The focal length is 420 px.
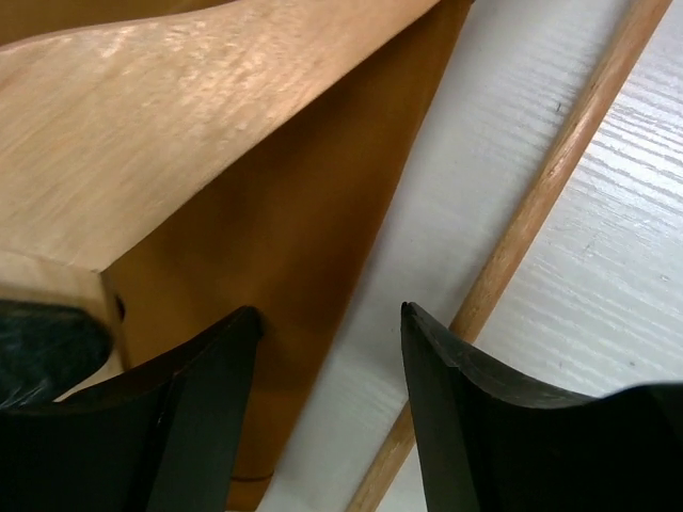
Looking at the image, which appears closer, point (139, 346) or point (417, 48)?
point (417, 48)

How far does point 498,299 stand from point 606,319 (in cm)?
3.4

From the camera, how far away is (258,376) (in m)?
0.168

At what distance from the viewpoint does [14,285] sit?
0.086 metres

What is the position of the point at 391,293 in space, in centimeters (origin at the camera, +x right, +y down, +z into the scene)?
(1.8, 1.4, 16.5)

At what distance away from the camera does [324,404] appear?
0.179m

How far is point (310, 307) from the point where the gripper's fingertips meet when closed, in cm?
1.2

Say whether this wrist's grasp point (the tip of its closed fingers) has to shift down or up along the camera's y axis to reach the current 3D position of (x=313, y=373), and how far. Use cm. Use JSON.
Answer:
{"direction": "down", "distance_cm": 2.7}

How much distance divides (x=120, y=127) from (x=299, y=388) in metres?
0.119

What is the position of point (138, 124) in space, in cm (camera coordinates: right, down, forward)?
(-4.3, -2.8, 8.7)

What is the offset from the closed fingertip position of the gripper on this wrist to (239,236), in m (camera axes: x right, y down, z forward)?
(-0.033, -0.028, 0.005)

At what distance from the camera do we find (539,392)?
73mm

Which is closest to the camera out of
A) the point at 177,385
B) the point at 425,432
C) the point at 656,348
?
the point at 177,385

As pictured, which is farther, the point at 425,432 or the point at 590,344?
the point at 590,344

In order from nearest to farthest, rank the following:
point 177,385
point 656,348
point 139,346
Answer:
point 177,385 < point 656,348 < point 139,346

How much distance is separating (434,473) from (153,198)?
9.0cm

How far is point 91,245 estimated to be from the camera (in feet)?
0.299

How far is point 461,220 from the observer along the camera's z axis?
6.02 inches

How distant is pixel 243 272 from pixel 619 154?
13.3 cm

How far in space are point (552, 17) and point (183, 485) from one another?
0.556 ft

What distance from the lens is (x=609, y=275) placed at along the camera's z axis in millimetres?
136

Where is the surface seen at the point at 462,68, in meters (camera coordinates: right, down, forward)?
(0.043, -0.068, 0.150)

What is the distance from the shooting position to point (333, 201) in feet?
0.479

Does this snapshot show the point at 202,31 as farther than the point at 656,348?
No

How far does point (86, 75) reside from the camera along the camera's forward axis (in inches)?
3.17

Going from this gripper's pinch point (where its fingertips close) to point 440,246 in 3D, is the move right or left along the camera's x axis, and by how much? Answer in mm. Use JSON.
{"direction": "right", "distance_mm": 41}

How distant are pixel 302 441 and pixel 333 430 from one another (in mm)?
17
